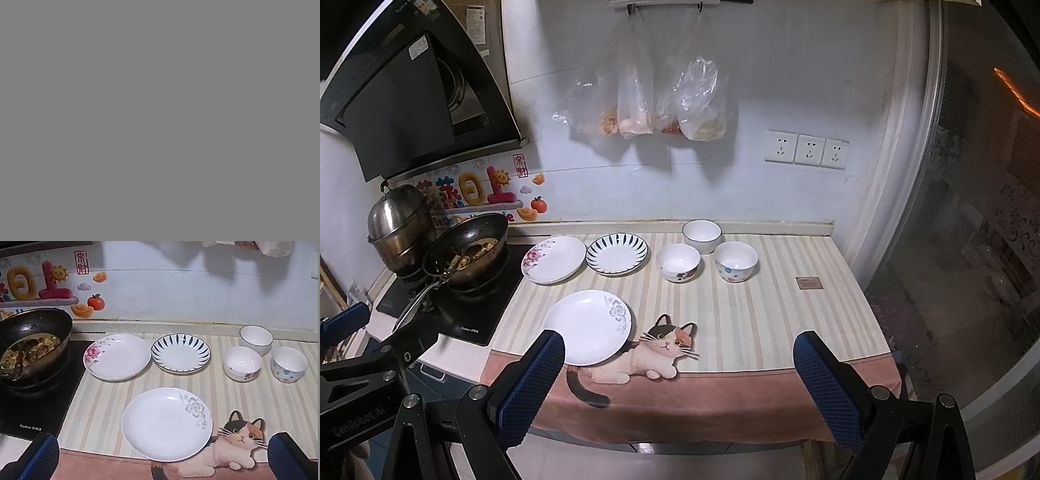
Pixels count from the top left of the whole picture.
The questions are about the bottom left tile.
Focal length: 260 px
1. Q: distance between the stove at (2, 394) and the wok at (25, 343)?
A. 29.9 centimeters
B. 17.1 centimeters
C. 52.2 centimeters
B
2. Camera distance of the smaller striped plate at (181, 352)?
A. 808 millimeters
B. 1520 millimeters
A
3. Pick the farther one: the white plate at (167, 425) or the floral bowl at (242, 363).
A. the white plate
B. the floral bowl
B
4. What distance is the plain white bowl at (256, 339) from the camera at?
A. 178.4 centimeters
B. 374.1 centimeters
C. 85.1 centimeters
C
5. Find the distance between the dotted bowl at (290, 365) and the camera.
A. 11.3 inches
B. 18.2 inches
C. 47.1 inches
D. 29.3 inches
D
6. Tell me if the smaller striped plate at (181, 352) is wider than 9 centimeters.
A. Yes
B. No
A
